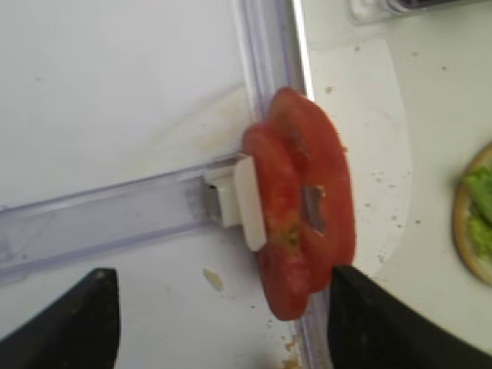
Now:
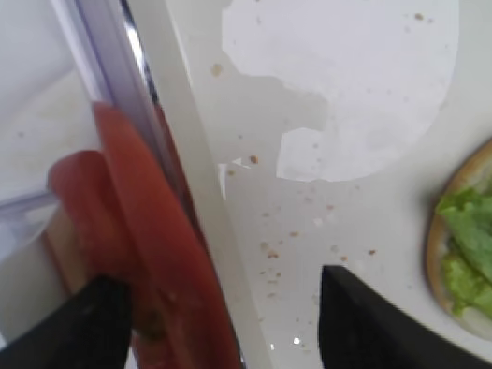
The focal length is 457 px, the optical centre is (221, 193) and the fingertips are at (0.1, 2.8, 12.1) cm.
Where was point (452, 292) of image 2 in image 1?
[476, 243]
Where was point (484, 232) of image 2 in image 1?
out of view
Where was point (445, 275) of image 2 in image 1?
[470, 231]
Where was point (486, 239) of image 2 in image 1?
out of view
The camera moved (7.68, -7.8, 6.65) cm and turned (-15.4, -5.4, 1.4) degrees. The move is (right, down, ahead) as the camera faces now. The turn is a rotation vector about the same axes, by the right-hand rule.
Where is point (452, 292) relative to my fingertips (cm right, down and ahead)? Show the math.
In image 1: (476, 243)
Lens distortion: small
Corrected for the turn = (476, 243) rotated by (15.4, 5.4, -1.4) degrees = (538, 111)
Parallax in y = 111 - 292 = -181 px
Pixels from centre = 111 - 193 = -82 px
Depth = (focal length * move down - pixels from centre * move ahead) / parallax = (457 * (-7.8) - (-82) * 6.65) / (-181) = (-3564.6 - (-545.3)) / (-181) = -3019.3 / (-181) = 16.7 cm
Right of the camera = (x - centre x) * depth / focal length = (452 - 221) * 16.7 / 457 = 8.4 cm
Down from the camera = (y - centre y) * depth / focal length = (292 - 193) * 16.7 / 457 = 3.6 cm
From the fingertips = (right, down, depth) - fingertips = (8.4, 3.6, 16.7) - (0.1, 2.8, 12.1) = (8.3, 0.8, 4.6) cm
Would the fingertips close on that exact spot? no
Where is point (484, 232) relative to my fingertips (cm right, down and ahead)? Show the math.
In image 1: out of view, so can't triangulate
Depth ~ 15.3 cm
Right of the camera = (x - centre x) * depth / focal length = (484 - 221) * 15.3 / 457 = 8.8 cm
Down from the camera = (y - centre y) * depth / focal length = (232 - 193) * 15.3 / 457 = 1.3 cm
From the fingertips = (right, down, depth) - fingertips = (8.8, 1.3, 15.3) - (0.1, 2.8, 12.1) = (8.7, -1.5, 3.2) cm
Would the fingertips close on that exact spot? no
